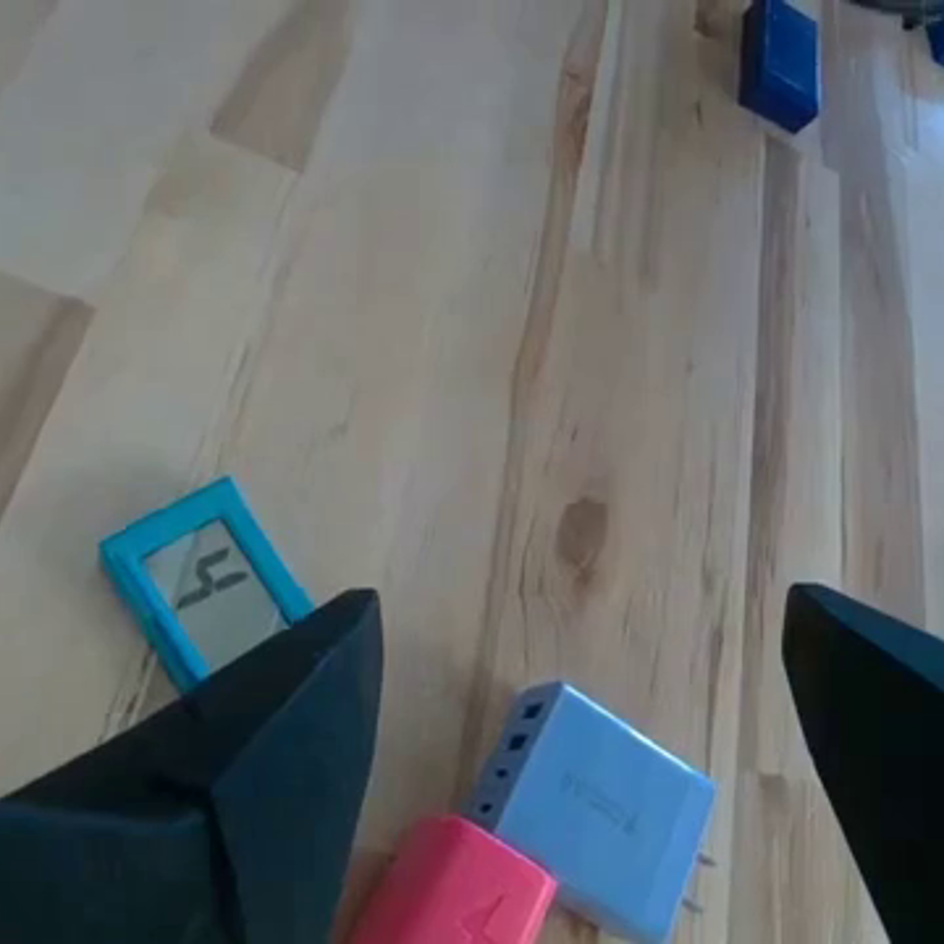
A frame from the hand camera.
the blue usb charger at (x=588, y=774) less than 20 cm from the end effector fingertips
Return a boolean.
true
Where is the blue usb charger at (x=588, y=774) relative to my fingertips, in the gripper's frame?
0.6 cm to the right, 9.4 cm down and 8.1 cm forward
